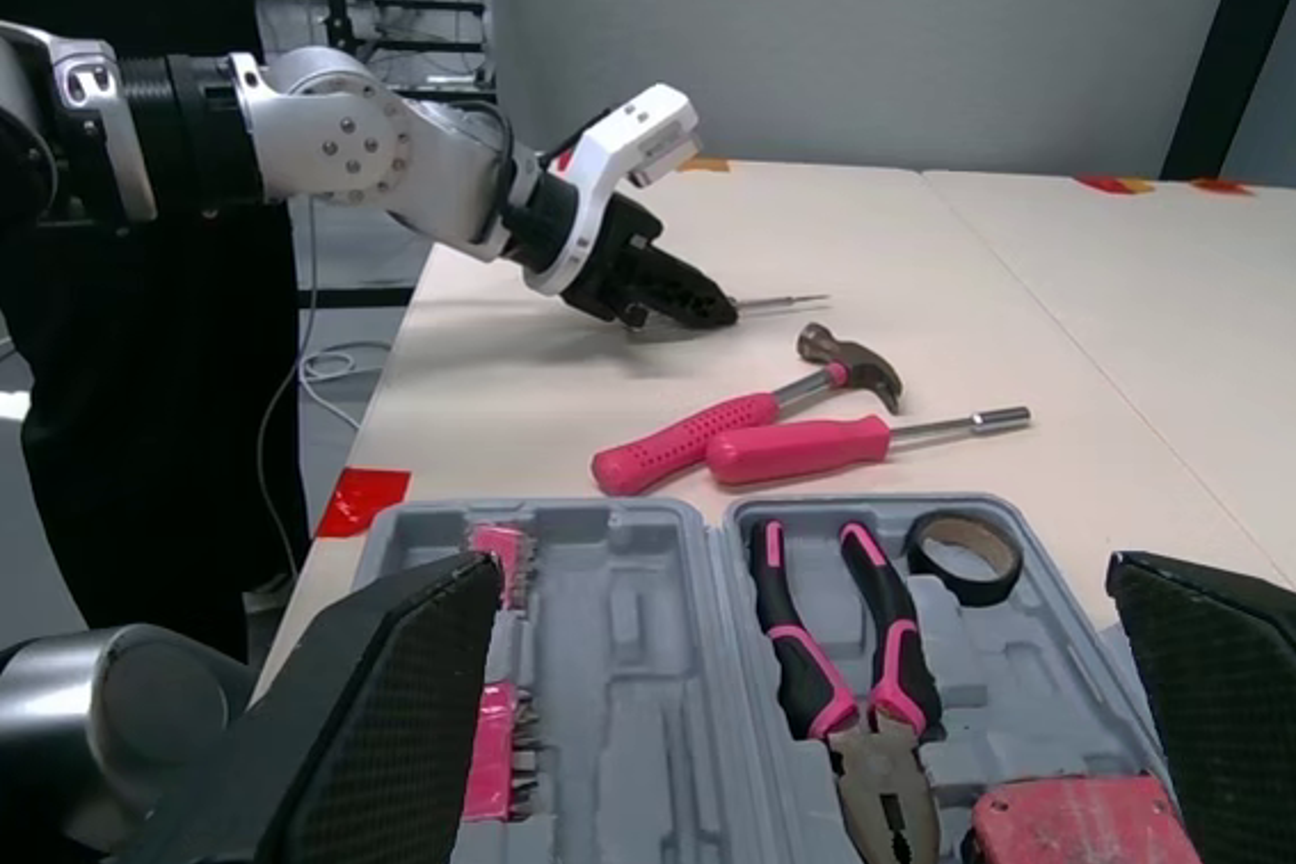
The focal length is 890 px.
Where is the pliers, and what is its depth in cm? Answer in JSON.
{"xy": [890, 808], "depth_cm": 24.4}
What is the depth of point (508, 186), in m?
0.422
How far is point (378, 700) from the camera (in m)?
0.069
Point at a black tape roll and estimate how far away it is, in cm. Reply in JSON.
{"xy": [981, 536], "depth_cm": 34.5}
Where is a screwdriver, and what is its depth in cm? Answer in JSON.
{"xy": [741, 456], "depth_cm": 38.0}
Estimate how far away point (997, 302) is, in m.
0.562
